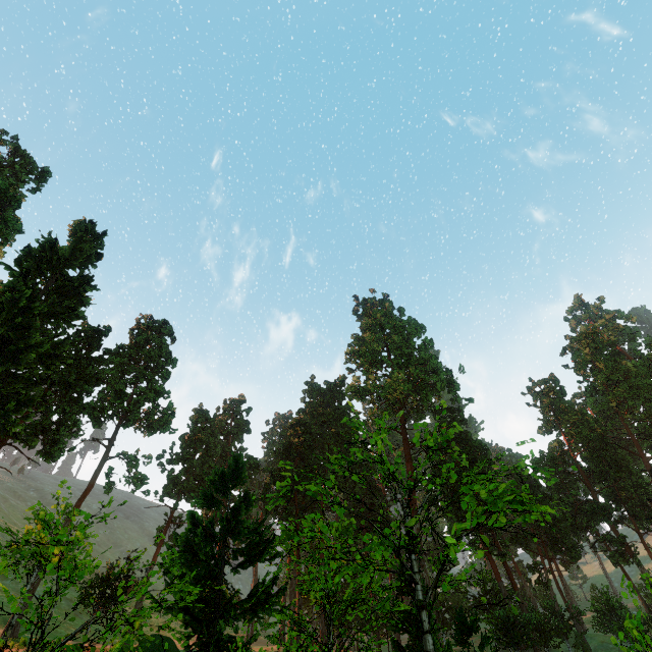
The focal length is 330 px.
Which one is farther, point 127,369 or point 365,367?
point 365,367

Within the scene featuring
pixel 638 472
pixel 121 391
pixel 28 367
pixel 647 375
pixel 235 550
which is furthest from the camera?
pixel 647 375

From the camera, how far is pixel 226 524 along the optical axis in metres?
18.3

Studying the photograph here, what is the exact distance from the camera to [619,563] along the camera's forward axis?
44.5 m

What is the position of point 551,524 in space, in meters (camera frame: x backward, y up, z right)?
(-47.12, -28.64, 32.62)

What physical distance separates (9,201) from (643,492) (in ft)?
261

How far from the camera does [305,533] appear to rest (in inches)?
566

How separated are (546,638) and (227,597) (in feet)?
113

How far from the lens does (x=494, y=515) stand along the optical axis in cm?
1057

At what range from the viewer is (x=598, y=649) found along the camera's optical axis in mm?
47250

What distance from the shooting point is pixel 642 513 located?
43656mm

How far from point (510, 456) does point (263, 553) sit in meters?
73.9

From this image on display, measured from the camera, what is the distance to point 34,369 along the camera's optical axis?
87.2ft

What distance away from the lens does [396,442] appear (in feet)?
232

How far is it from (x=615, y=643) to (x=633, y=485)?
181 ft

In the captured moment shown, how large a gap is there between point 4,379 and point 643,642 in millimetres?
35556

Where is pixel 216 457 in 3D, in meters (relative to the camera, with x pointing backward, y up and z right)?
(-47.38, -19.17, -15.92)

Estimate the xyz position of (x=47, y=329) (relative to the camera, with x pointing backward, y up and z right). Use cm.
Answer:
(-2822, -31, -2412)

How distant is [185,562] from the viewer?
55.2 ft

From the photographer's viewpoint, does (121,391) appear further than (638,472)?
No

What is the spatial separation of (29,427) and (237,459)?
1670cm

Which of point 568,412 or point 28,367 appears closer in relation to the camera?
point 28,367

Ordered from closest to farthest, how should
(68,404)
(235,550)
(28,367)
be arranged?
(235,550)
(28,367)
(68,404)
